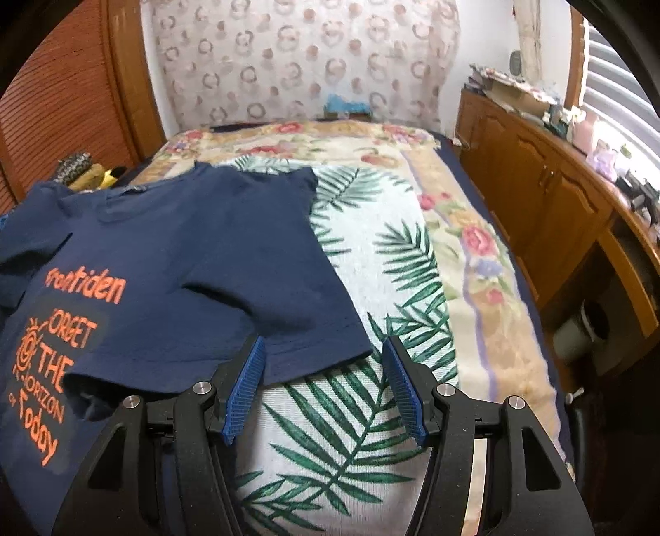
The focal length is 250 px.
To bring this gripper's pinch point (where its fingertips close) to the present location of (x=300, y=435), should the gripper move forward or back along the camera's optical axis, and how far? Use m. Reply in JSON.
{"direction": "back", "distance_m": 0.026}

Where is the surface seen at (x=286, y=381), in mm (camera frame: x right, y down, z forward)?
(-18, 55, 121)

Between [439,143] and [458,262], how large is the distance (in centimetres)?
80.8

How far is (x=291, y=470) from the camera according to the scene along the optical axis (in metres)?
0.091

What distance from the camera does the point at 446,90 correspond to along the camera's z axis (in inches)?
53.78

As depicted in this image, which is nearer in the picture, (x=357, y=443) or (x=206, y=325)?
(x=357, y=443)

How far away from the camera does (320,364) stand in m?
0.121

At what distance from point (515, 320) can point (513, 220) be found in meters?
0.957

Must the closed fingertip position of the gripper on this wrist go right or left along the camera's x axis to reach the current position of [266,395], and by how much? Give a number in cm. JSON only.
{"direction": "left", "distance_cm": 2.9}

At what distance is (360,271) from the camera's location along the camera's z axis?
0.165 m

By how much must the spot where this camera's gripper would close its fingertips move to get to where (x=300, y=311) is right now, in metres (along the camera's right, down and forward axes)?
(-0.013, -0.017, 0.003)

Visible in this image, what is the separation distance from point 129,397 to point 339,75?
78.29 inches

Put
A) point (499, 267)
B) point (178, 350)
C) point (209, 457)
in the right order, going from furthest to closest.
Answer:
point (499, 267) > point (178, 350) > point (209, 457)

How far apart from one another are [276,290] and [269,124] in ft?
4.302

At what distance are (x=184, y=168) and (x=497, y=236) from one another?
3.973ft

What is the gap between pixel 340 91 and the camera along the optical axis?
150.0cm

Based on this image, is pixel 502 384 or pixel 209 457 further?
pixel 502 384

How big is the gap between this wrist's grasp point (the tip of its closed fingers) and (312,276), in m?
0.042

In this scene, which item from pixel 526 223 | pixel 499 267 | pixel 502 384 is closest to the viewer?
pixel 502 384

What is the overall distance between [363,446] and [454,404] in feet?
0.185

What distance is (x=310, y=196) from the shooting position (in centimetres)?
21.3

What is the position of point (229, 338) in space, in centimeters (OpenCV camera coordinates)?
(-4.7, 3.3, 12.1)

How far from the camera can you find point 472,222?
61.6 centimetres

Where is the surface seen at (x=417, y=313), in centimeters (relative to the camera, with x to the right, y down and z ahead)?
(5.7, 2.4, 14.3)

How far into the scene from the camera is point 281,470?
0.298 ft

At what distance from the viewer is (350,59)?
1304 mm

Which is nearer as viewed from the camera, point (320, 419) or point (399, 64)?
point (320, 419)
